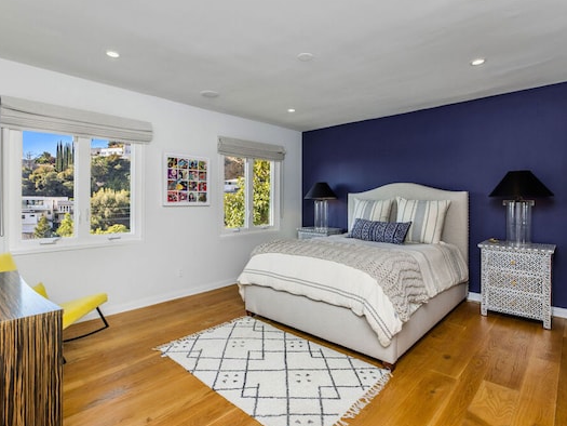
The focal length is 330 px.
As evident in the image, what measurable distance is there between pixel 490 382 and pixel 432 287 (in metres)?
0.84

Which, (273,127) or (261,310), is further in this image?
(273,127)

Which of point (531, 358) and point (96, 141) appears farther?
point (96, 141)

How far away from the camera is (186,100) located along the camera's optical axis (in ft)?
12.7

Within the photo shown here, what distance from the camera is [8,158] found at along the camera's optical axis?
111 inches

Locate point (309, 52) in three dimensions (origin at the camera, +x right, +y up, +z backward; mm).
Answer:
(204, 1271, -2608)

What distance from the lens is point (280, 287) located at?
9.97ft

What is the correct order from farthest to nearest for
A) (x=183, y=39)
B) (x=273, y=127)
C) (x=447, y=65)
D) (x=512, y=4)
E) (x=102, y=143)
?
(x=273, y=127) → (x=102, y=143) → (x=447, y=65) → (x=183, y=39) → (x=512, y=4)

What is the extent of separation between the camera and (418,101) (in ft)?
12.9

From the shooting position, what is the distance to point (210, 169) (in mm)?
4315

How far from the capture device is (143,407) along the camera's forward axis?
1.99 m

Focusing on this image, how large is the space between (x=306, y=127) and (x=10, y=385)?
16.2 ft

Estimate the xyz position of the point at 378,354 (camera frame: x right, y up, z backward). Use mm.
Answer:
(693, -1027, -2466)

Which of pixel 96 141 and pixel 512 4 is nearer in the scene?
pixel 512 4

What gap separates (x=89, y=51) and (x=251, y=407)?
2826mm

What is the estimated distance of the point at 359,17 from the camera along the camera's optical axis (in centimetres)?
211

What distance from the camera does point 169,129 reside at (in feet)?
12.8

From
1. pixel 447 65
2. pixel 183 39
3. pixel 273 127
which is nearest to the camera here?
pixel 183 39

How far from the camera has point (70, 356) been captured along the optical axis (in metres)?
2.57

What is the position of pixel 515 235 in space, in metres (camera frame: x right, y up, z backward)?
(2.43, -0.23, -3.54)

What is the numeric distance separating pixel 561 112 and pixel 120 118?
177 inches

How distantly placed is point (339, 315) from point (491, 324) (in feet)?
5.52

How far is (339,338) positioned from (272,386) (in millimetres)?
713
